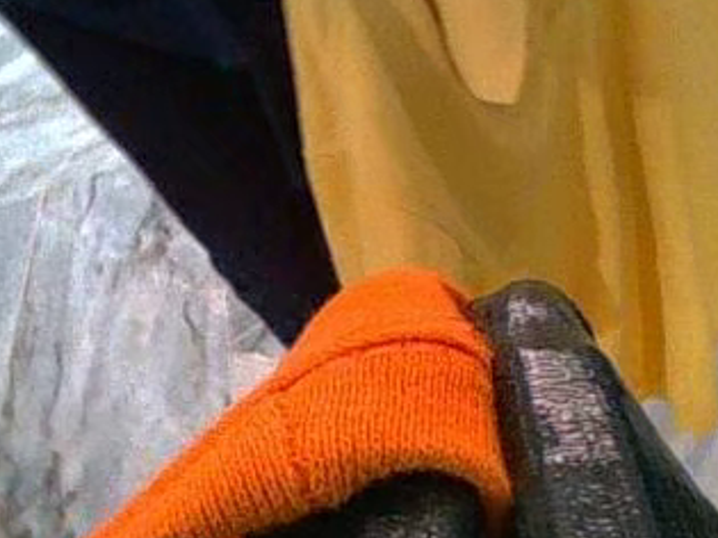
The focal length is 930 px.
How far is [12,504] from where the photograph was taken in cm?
109.1

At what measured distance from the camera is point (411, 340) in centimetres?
7.2

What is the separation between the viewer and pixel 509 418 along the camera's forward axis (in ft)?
0.22

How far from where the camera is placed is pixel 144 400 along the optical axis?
45.27 inches

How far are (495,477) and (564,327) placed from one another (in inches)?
0.79

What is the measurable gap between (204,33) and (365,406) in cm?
39.2

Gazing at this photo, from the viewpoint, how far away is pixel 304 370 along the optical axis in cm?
6.9

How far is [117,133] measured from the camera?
453 mm

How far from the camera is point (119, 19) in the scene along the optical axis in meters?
0.42

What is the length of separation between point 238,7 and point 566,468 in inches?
15.81

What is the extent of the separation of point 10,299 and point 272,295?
90.8cm

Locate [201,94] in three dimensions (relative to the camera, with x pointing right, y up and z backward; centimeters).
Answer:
(-7.5, 8.3, -44.9)

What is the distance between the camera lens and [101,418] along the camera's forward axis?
1147mm

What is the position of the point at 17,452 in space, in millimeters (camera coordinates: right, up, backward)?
(-414, -223, -1141)

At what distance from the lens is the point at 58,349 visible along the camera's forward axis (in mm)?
1244

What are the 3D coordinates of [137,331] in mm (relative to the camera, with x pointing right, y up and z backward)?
(-289, -83, -1232)
